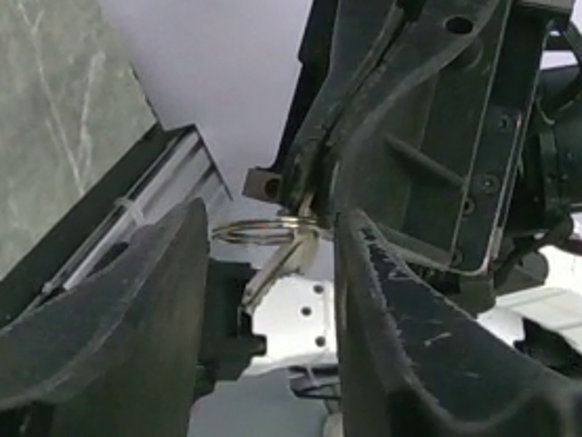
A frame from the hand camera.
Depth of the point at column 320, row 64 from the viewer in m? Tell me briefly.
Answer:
About 0.254 m.
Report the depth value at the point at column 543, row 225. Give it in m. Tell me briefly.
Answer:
Estimated at 0.332 m.
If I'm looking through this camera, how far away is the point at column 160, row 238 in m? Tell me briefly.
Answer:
Estimated at 0.122 m.
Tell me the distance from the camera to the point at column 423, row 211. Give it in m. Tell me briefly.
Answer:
The depth is 0.230 m.
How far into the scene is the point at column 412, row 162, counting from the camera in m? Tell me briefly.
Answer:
Roughly 0.218 m from the viewpoint.
